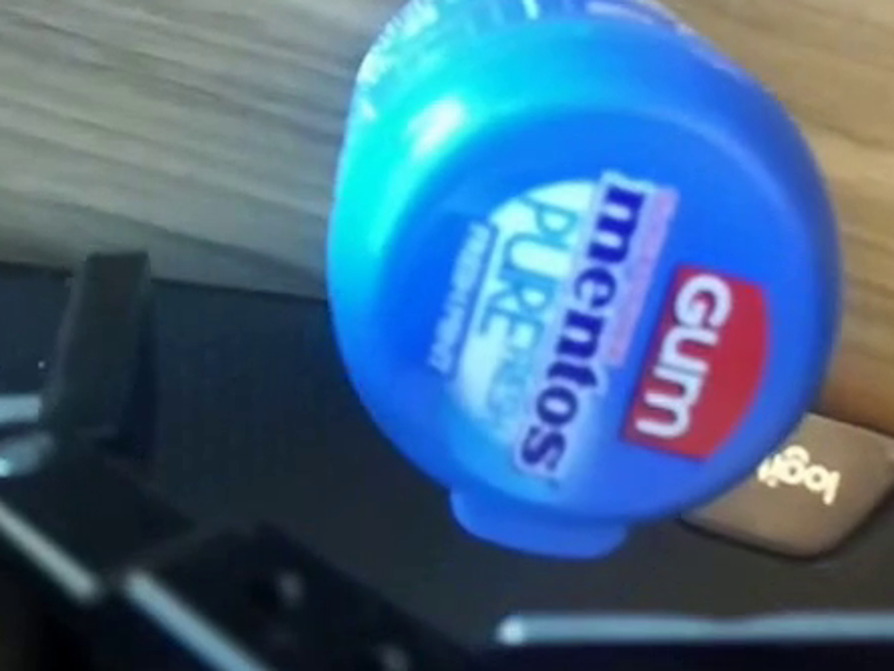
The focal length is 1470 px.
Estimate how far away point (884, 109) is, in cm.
24.2
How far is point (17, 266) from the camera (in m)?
0.251
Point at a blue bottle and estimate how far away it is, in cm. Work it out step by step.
Pixel: (585, 236)
Endpoints: (372, 413), (760, 84)
Size in pixels = sqrt((760 - 372)^2 + (413 - 84)^2) = 509 px
Physical size: about 5.3 cm
Depth = focal length * physical size / size in pixels = 1470 * 5.3 / 509 = 15.3 cm
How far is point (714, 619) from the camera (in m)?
0.228
